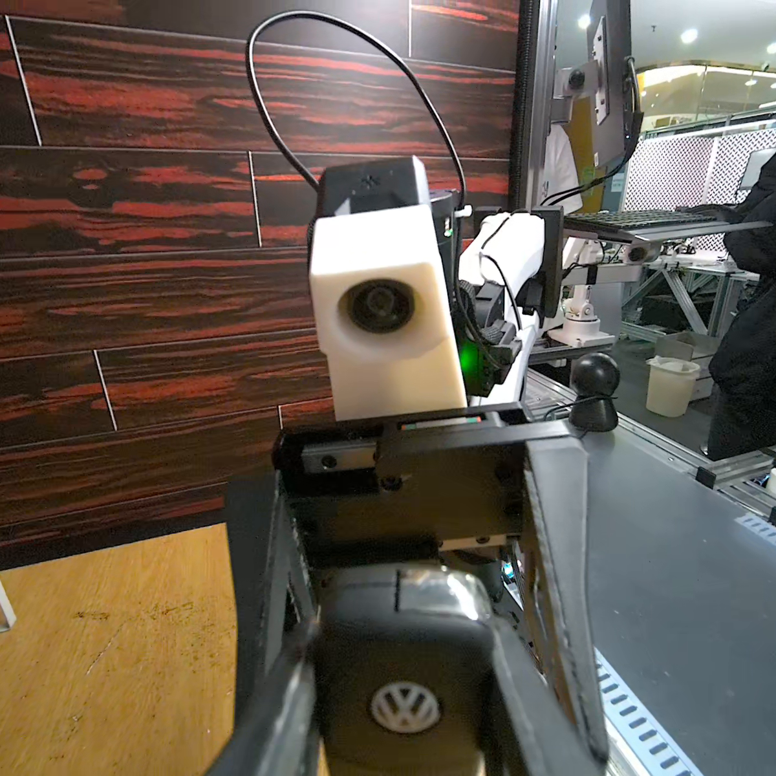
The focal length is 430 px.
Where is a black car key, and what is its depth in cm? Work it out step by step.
Location: (405, 706)
Edge pixels: (316, 670), (491, 670)
Size in pixels = 491 - 316 = 175 px
True size ≈ 2.8 cm
Distance from the camera = focal length · true size / size in pixels = 430 · 2.8 / 175 = 6.9 cm
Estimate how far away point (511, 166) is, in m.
0.697
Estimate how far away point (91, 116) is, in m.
0.487
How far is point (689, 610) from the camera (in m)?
0.501
